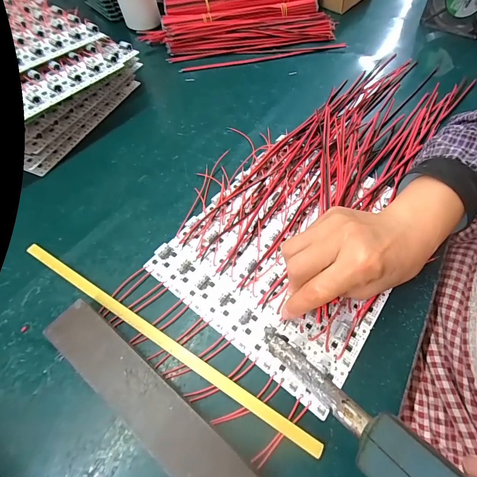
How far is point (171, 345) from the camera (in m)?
0.251
